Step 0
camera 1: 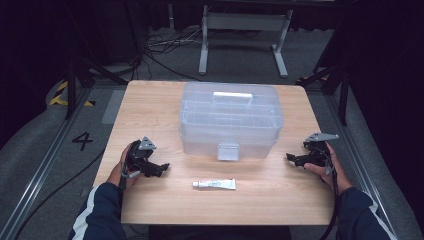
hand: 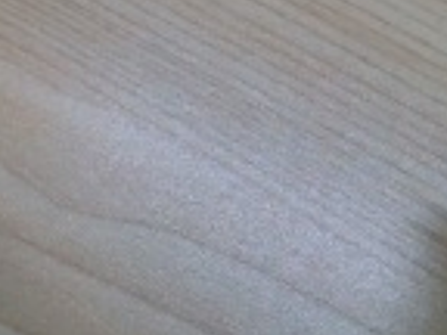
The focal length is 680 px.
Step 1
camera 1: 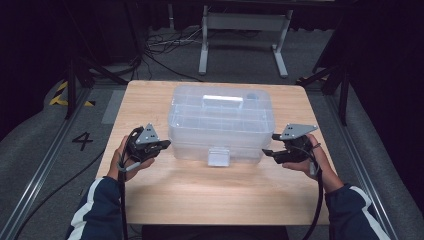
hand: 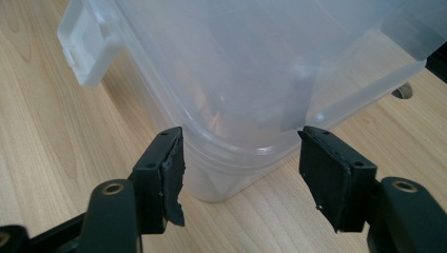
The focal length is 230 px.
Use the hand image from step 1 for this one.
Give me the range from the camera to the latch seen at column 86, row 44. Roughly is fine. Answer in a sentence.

The latch seen at column 86, row 44 appears at a camera distance of 7 in.

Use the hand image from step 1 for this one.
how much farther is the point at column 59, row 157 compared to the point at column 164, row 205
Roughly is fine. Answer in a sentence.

The point at column 59, row 157 sits deeper in the scene than the point at column 164, row 205, by 5 in.

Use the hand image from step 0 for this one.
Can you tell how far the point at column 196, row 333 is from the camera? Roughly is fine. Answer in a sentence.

From where the picture was taken, the point at column 196, row 333 is about 4 in away.

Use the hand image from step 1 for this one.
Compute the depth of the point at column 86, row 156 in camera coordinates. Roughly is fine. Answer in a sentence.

The point at column 86, row 156 sits 8 in from the camera.

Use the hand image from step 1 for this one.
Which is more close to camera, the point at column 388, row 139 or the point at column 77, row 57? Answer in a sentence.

Checking the point at column 388, row 139 against the point at column 77, row 57, the one with less depth is the point at column 77, row 57.

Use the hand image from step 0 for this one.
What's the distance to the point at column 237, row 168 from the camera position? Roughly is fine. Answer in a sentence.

In camera coordinates, the point at column 237, row 168 has a depth of 4 in.

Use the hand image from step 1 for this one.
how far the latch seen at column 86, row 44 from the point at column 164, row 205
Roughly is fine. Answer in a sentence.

The Euclidean distance from the latch seen at column 86, row 44 to the point at column 164, row 205 measures 6 in.

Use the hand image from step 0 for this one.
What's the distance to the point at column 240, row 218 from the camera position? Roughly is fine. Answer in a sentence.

The camera depth at the point at column 240, row 218 is 4 in.

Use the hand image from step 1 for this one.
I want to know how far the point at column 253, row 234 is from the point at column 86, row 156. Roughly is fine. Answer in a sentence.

The distance separating the point at column 253, row 234 and the point at column 86, row 156 is roughly 6 in.

